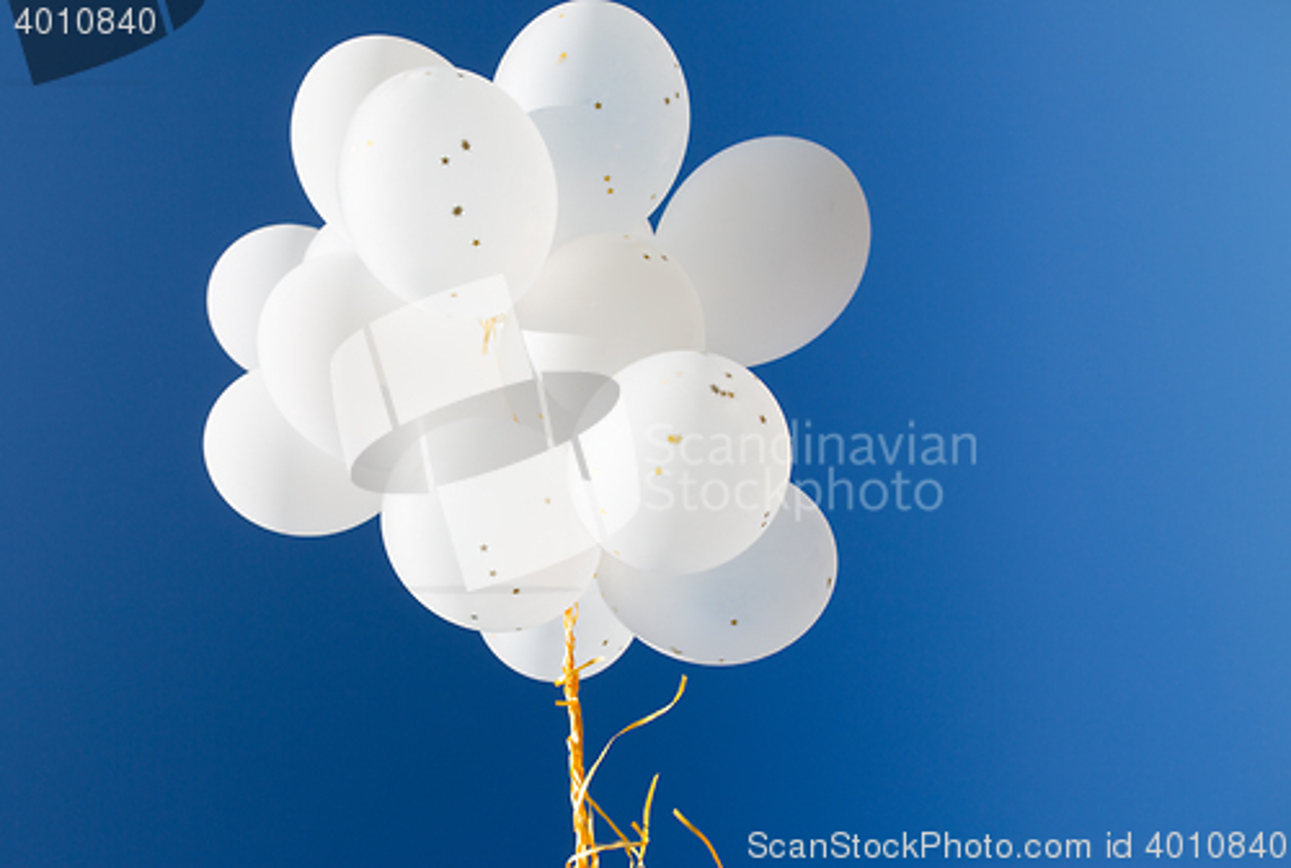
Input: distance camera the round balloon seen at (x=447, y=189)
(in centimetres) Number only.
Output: 130.8
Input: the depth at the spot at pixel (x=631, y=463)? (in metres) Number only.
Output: 1.305
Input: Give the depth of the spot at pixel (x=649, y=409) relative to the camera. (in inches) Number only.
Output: 51.3
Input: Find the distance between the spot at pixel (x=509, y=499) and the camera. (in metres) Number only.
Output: 1.403
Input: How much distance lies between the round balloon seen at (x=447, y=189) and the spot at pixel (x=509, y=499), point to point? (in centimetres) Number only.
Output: 38.3
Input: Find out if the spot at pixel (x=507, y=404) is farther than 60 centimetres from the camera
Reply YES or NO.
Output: YES.
